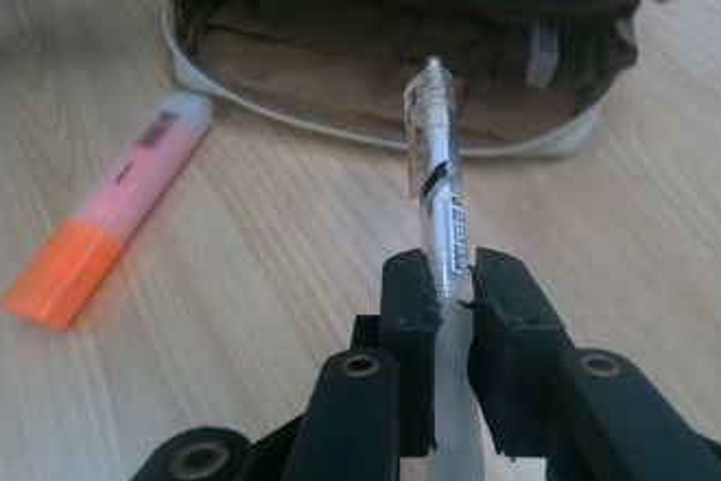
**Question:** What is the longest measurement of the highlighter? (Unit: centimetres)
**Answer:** Roughly 11.9 centimetres.

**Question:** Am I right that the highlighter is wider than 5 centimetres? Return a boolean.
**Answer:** False

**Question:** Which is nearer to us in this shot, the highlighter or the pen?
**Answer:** The pen.

